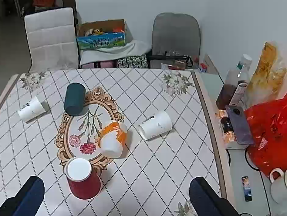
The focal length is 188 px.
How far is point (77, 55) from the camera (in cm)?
123.7
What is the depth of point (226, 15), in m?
0.807
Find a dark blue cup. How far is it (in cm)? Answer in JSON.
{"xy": [74, 99], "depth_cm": 62.8}
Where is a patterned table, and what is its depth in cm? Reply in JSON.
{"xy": [147, 207], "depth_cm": 44.5}
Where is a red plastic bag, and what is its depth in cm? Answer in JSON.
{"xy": [274, 132], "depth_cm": 42.9}
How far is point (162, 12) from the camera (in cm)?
108.2
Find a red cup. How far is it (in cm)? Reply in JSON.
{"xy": [83, 178], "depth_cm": 39.3}
